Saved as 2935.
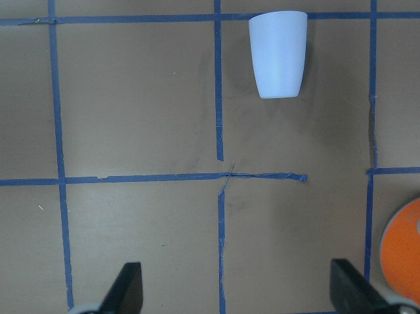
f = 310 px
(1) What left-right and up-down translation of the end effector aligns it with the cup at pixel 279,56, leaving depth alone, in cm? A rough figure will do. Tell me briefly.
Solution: You point straight at the cup at pixel 279,56 after moving 7cm right and 17cm up.
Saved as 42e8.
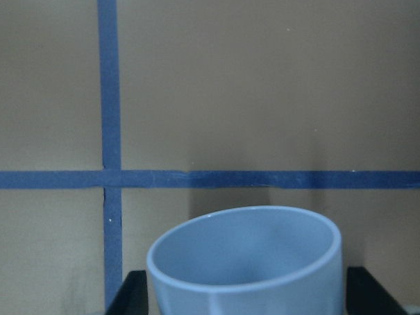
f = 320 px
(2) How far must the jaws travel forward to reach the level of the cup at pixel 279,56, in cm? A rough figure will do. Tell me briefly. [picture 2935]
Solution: The gripper's remaining advance to be level with the cup at pixel 279,56 is 26cm.
